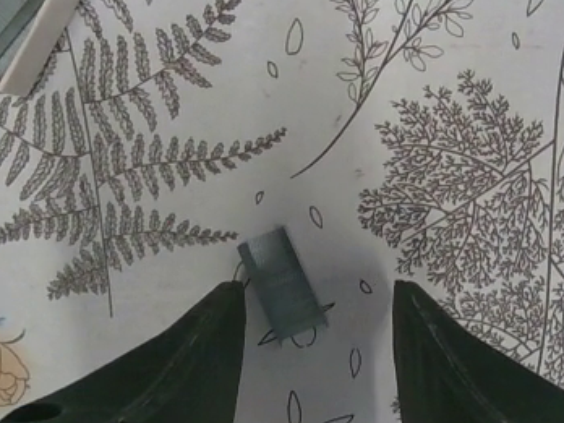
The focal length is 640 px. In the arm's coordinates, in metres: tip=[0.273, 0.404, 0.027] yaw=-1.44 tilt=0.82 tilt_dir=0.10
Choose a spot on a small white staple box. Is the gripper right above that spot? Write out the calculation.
Small white staple box: pixel (47, 8)
Spot straight below the gripper: (316, 289)
Offset right in the picture ≈ -0.060 m
Offset up in the picture ≈ 0.065 m
Picture right, in the arm's axes = (cos(yaw), sin(yaw)) = (cos(-1.44), sin(-1.44)) = (0.130, -0.991)
Picture up, in the arm's axes = (-sin(yaw), cos(yaw)) = (0.991, 0.130)
Move = offset right * picture right + offset up * picture up = -0.060 * (0.130, -0.991) + 0.065 * (0.991, 0.130) = (0.057, 0.068) m
Target = tip + move = (0.273, 0.404) + (0.057, 0.068) = (0.330, 0.472) m
Length of the move = sqrt(0.057^2 + 0.068^2) = 0.089 m
Lined up (within 0.02 m)? 0.089 >= 0.02, so no
